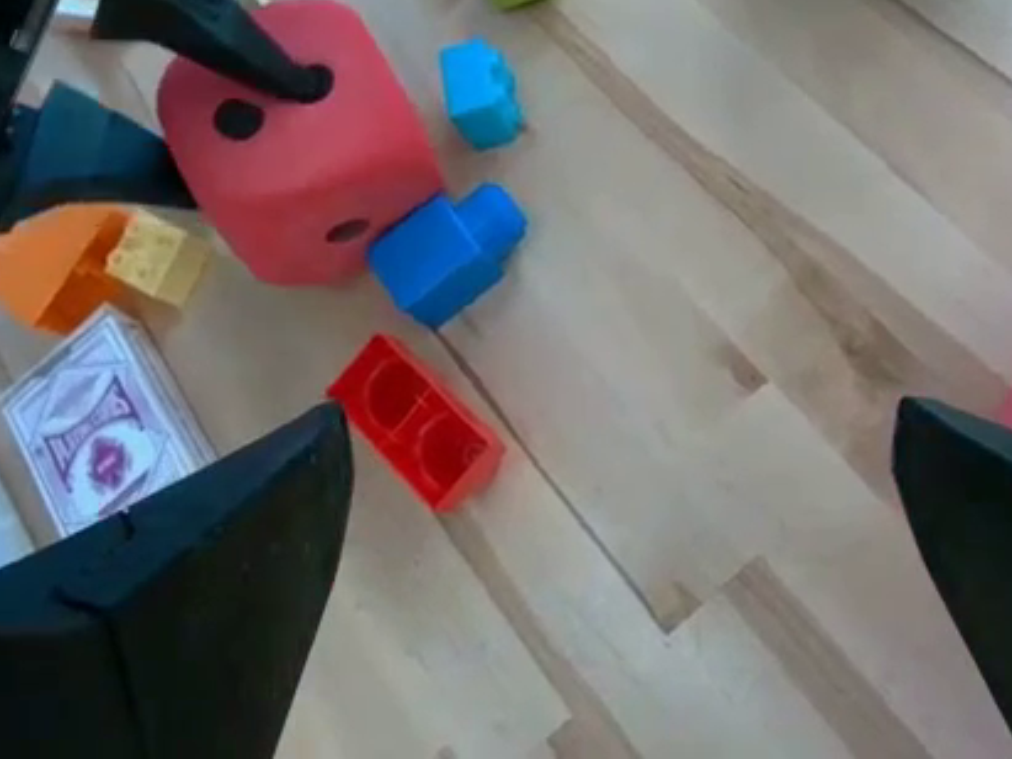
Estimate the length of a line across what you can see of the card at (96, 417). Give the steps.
Actual span ≈ 7.2 cm
Opposite edges: (22, 457), (172, 377)
Apparent span = sqrt((172 - 22)^2 + (457 - 377)^2) = 170 px
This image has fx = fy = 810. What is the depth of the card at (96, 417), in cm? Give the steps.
Distance = focal length * actual span / apparent span = 810 * 7.2 / 170 = 34.3 cm
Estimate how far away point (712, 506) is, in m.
0.288
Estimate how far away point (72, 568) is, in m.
0.064
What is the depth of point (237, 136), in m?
0.277
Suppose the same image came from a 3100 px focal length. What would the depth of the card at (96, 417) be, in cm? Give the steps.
Distance = focal length * actual span / apparent span = 3100 * 7.2 / 170 = 131.3 cm
